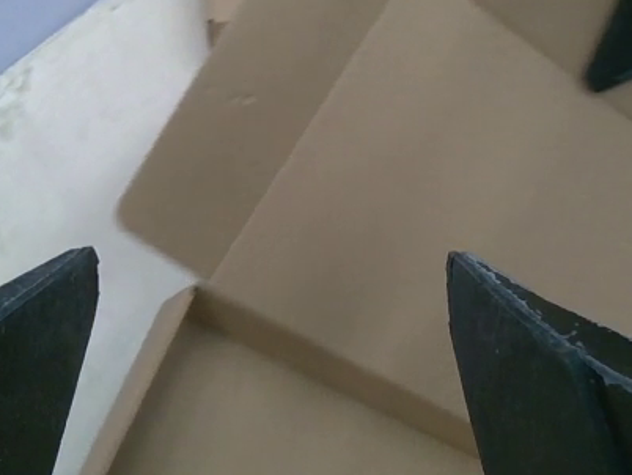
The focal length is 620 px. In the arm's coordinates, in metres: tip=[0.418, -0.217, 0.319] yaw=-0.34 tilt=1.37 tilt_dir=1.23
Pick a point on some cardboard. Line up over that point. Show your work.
Cardboard: at (389, 114)
Spot straight below the gripper: (275, 403)
Gap right in the image ≈ 0.051 m
Gap up in the image ≈ 0.109 m
Image right, in the arm's axes = (cos(yaw), sin(yaw)) = (cos(-0.34), sin(-0.34)) = (0.943, -0.333)
Image up, in the arm's axes = (-sin(yaw), cos(yaw)) = (0.333, 0.943)
Move = gap right · image right + gap up · image up = 0.051 · (0.943, -0.333) + 0.109 · (0.333, 0.943) = (0.084, 0.086) m
New position = tip + move = (0.418, -0.217) + (0.084, 0.086) = (0.502, -0.131) m
Length of the move = √(0.084² + 0.086²) = 0.120 m
Lined up before the move (within 0.02 m)? 0.120 ≥ 0.02, so no
